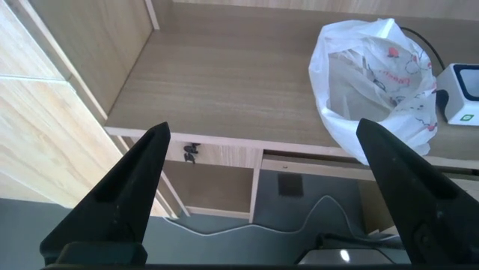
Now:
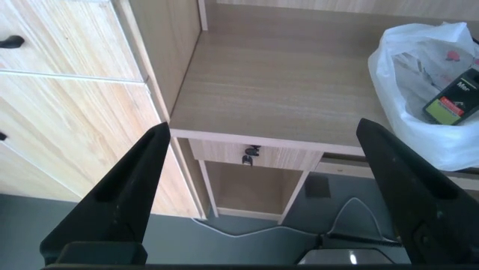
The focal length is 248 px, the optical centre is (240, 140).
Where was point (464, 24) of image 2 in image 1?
[392, 20]
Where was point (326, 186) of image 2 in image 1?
[300, 184]
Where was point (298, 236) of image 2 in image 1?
[268, 235]
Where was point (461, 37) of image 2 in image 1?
[391, 33]
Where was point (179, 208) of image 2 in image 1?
hidden
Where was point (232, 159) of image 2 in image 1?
[176, 157]
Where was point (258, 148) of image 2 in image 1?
[197, 145]
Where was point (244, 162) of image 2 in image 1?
[187, 159]
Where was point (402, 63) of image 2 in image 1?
[348, 60]
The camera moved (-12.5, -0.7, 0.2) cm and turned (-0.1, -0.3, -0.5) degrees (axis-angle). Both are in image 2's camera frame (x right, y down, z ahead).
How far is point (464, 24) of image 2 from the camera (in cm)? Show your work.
Match in image 1: (392, 20)
Lens distortion: small
Corrected for the turn = (392, 20) rotated by (0.1, 0.3, 0.5) degrees = (395, 20)
Parallax in x = 395 - 464 = -69 px
Pixels from centre = 395 - 240 = 155 px
Depth = (focal length * move right - pixels from centre * move ahead) / parallax = (248 * (-12.5) - 155 * 0.2) / (-69) = (-3100 - 31) / (-69) = -3131 / (-69) = 45.4 cm
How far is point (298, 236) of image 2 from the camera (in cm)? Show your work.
Match in image 1: (268, 235)
Lens distortion: small
Corrected for the turn = (268, 235) rotated by (0.1, 0.3, 0.5) degrees = (268, 235)
Parallax in x = 268 - 298 = -30 px
Pixels from centre = 268 - 240 = 28 px
Depth = (focal length * move right - pixels from centre * move ahead) / parallax = (248 * (-12.5) - 28 * 0.2) / (-30) = (-3100 - 5.6) / (-30) = -3105.6 / (-30) = 103.5 cm
